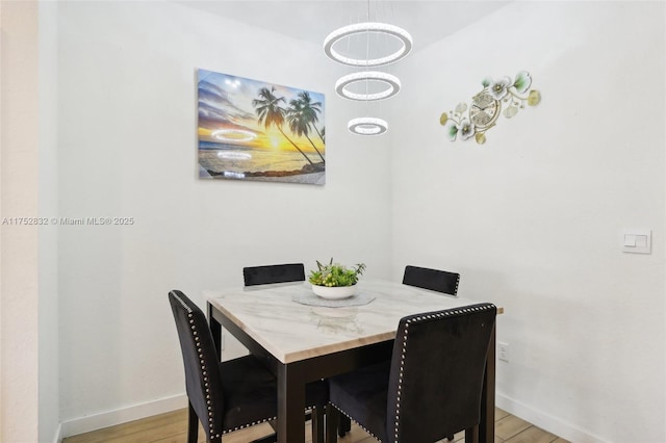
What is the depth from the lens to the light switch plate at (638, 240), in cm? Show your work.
Opposite edges: (621, 241), (651, 241)
True size parallel to the image plane: about 14.8 cm
Size in the image = 651 - 621 = 30 px
Focal length: about 370 px
Depth = focal length * true size / size in the image = 370 * 14.8 / 30 = 182.5 cm
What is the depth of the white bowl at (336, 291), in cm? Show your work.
Opposite edges: (312, 291), (355, 292)
True size parallel to the image plane: about 20.8 cm
Size in the image = sqrt((355 - 312)^2 + (292 - 291)^2) = 43 px
Depth = focal length * true size / size in the image = 370 * 20.8 / 43 = 179.0 cm
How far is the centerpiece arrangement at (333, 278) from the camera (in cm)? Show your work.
Opposite edges: (308, 275), (361, 275)
True size parallel to the image plane: about 26.1 cm
Size in the image = 361 - 308 = 53 px
Depth = focal length * true size / size in the image = 370 * 26.1 / 53 = 182.2 cm
